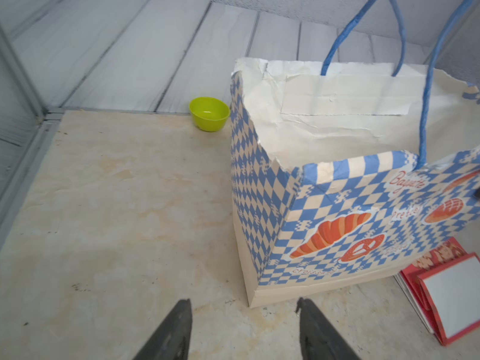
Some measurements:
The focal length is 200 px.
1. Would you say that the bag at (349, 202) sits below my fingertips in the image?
No
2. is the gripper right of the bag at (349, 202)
No
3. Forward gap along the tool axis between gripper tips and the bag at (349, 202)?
61 mm
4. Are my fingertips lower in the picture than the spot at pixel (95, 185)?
Yes
